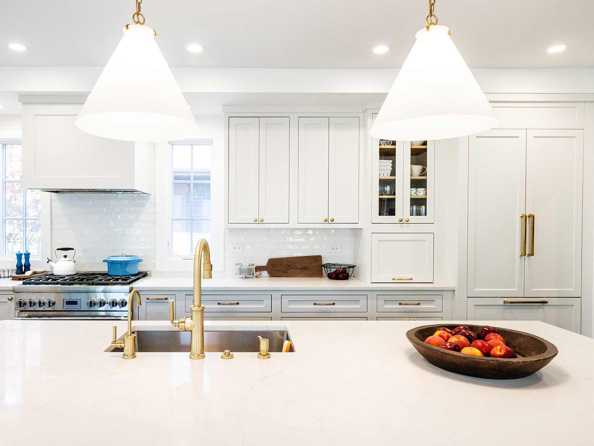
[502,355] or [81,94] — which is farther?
[81,94]

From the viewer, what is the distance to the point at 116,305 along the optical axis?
301 cm

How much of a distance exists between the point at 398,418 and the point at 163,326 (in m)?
1.20

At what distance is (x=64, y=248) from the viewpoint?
11.2 ft

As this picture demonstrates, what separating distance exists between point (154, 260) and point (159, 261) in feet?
0.18

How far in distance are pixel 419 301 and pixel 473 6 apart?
6.86ft

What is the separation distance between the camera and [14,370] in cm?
127

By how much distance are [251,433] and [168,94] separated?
943 mm

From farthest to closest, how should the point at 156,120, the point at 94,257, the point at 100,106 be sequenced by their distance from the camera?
the point at 94,257
the point at 156,120
the point at 100,106

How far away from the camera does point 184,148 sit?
12.4 feet

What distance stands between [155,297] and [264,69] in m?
2.00

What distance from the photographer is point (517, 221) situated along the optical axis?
10.6ft

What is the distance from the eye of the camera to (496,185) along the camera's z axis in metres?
3.20

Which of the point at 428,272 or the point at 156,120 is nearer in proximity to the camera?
the point at 156,120

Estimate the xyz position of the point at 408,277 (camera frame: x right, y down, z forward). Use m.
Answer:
(0.93, 0.46, 3.39)

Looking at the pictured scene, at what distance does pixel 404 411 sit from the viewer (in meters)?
1.07

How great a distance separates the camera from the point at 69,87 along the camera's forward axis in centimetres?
303

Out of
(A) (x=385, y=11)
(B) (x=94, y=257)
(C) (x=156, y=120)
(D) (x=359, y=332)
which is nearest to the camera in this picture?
(C) (x=156, y=120)

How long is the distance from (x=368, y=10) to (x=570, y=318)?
282 cm

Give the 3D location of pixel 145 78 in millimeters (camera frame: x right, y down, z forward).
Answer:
(-439, -416, 1127)

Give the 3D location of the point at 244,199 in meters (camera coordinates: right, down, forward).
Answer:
(-0.47, -0.20, 3.45)

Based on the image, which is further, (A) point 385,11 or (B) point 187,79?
(B) point 187,79

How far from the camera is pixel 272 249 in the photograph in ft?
12.5
